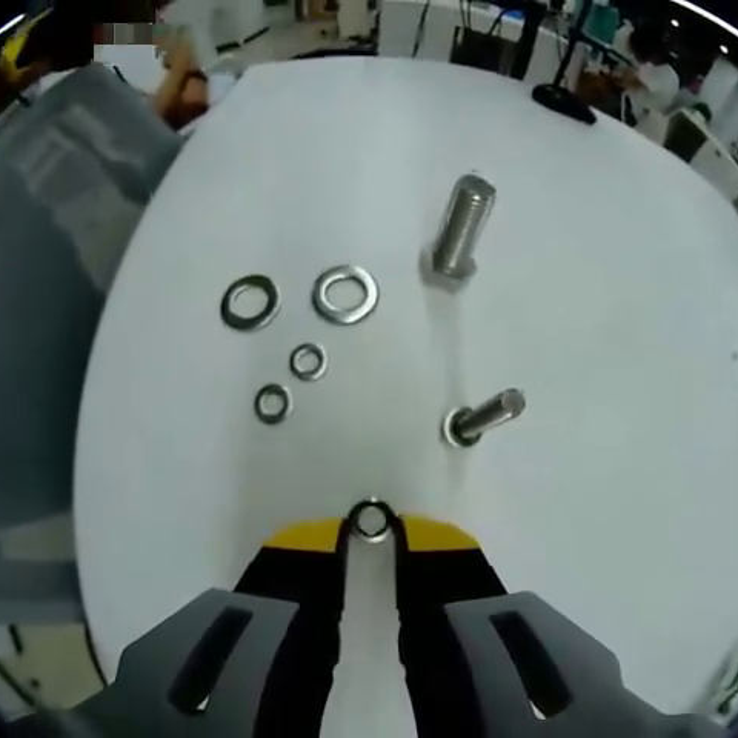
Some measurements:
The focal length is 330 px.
(1) I'm about to grab the small washer at [343, 315]. How wide is it?
Solution: 0.036 meters
(2) Along the viewing direction, how far away is the small washer at [343, 315]?
Solution: 0.170 meters
